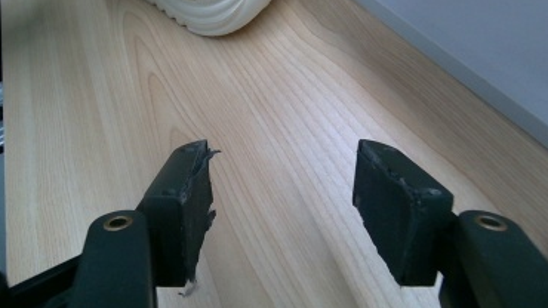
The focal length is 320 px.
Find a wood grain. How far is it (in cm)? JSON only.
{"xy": [125, 88], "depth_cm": 24.5}
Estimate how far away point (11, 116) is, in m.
0.26
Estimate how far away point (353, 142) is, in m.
0.18
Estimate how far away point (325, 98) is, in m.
0.20
